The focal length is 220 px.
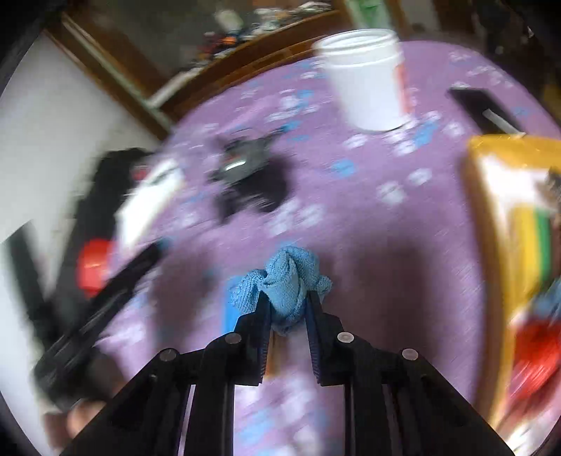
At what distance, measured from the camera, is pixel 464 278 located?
0.362 ft

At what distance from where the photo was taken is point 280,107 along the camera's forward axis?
1.019 feet

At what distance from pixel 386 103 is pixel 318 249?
160mm

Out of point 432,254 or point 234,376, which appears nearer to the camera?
point 234,376

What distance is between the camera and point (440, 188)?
0.145 m

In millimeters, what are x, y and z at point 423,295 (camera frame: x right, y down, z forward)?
(93, 36, 122)

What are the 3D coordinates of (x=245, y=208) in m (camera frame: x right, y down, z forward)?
(-0.040, -0.033, 0.211)

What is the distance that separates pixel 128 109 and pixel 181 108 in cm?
48.8

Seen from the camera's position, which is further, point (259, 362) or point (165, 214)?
point (165, 214)

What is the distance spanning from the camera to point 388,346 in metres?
0.118

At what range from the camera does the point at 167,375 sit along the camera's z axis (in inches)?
2.10

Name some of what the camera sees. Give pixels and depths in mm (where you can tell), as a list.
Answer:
- box (491, 196)
- bunched cloth (290, 284): 116 mm

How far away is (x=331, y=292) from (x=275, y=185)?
108 mm

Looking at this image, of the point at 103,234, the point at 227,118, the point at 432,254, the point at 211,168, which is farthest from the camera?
the point at 103,234

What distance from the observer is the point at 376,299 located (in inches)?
5.37

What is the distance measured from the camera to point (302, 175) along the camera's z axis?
0.712ft

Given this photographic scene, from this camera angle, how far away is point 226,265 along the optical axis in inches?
8.26

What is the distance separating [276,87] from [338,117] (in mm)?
213
